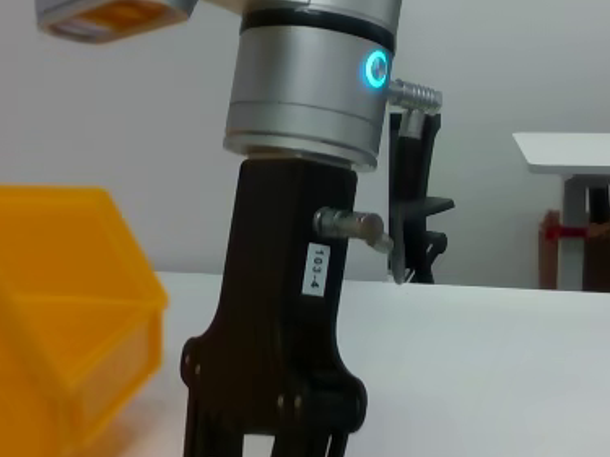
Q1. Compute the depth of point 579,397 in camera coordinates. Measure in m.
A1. 0.569m.

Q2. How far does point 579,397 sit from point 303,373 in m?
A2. 0.285m.

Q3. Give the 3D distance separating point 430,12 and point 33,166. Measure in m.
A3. 2.043m.

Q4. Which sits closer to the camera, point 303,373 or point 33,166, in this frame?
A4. Point 303,373.

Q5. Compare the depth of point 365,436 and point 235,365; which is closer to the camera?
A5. Point 235,365.

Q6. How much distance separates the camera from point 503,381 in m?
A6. 0.592m.

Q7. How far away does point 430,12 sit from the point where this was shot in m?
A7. 2.737m.

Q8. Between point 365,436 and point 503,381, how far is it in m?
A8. 0.115m.

